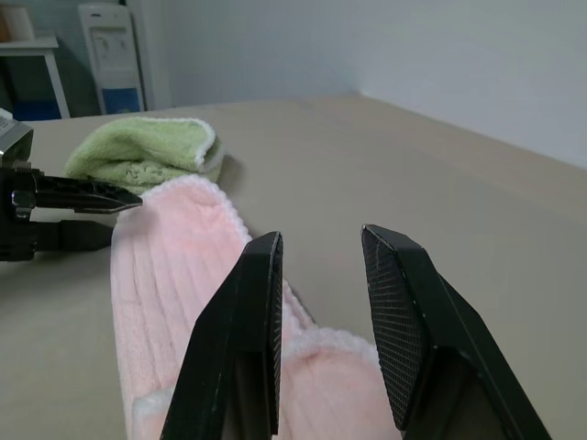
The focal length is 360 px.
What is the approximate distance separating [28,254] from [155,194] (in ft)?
0.341

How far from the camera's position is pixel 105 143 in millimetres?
372

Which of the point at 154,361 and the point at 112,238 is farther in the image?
the point at 112,238

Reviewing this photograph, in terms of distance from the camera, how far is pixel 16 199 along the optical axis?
225 millimetres

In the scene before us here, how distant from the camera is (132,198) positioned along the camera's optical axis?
28.5 centimetres

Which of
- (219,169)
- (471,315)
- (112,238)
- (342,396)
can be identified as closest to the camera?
(471,315)

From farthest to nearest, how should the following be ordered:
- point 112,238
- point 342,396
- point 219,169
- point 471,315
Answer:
point 219,169
point 112,238
point 342,396
point 471,315

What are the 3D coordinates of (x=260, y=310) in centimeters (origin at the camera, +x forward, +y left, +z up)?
(6.5, 0.5, -1.6)

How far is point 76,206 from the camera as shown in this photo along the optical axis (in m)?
0.253

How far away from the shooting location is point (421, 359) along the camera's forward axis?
0.201 ft

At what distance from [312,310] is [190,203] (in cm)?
14.4

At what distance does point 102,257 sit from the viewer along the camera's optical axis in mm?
290

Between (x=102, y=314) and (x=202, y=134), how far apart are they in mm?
247

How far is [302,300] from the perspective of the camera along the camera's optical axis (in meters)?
0.252

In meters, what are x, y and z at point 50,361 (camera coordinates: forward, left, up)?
(0.208, 0.137, -0.083)

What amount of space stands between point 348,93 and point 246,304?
0.854m

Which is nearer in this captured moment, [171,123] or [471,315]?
[471,315]

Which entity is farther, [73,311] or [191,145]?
[191,145]

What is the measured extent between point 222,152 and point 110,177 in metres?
0.123

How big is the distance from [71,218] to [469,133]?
23.98 inches

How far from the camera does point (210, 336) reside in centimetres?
6.2

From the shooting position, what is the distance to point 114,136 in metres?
0.375

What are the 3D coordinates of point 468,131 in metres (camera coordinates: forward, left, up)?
(0.636, -0.317, 0.154)
